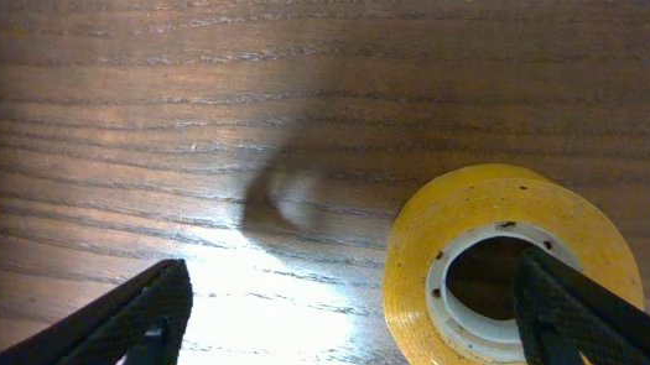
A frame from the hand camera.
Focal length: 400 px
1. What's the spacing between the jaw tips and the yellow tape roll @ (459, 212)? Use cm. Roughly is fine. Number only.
3
